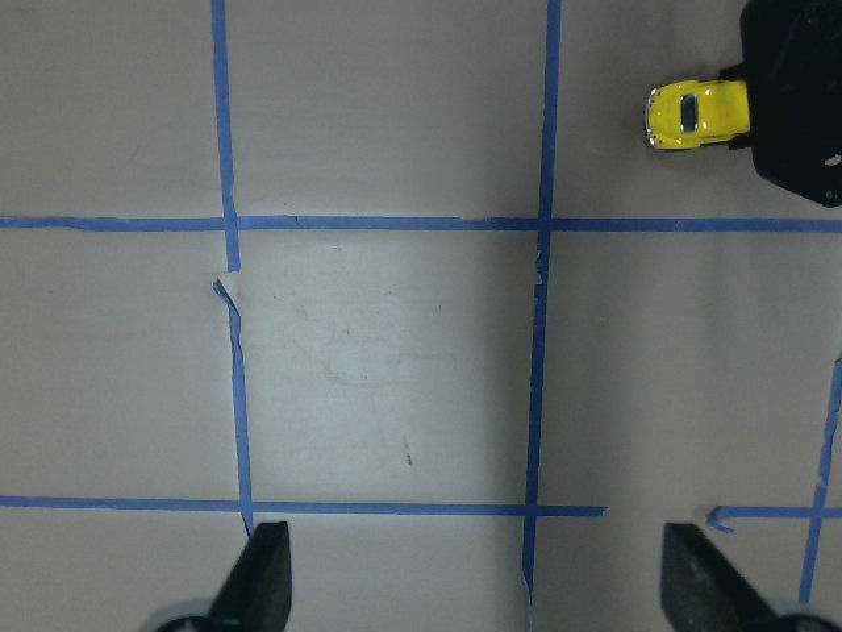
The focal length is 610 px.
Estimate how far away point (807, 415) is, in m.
0.496
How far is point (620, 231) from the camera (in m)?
0.468
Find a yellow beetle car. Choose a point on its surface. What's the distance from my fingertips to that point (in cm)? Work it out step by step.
Where the fingertips would meet: at (471, 537), depth ≈ 16.0 cm
Yellow beetle car: at (691, 115), depth ≈ 41.7 cm
Forward = object depth − fingertip depth = 41.7 − 16.0 = 25.7 cm
Right of the fingertips ≈ 17.0 cm
Down from the fingertips ≈ -19.7 cm
Total distance = √(forward² + right² + down²) = √(25.7² + 17.0² + (-19.7)²) = 36.6 cm
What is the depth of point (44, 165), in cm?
46.5
